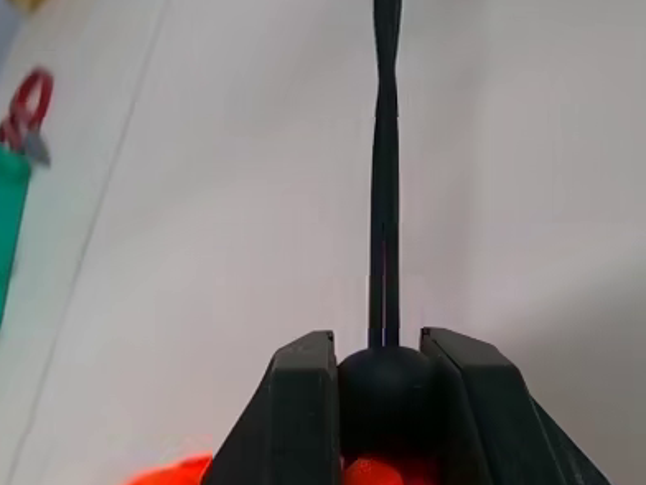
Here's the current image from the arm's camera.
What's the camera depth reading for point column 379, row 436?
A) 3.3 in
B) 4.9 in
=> A
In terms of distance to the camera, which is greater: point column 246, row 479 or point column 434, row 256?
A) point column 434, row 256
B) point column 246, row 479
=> A
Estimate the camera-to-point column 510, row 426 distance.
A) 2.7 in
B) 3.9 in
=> A
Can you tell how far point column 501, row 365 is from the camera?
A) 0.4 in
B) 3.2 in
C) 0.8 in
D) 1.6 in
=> B
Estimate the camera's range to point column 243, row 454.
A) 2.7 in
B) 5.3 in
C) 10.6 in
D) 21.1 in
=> A
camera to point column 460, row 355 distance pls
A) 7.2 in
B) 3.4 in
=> B
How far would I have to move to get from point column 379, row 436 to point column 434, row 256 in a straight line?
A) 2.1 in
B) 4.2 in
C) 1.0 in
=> A
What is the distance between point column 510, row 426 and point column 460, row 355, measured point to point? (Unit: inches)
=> 0.6 in
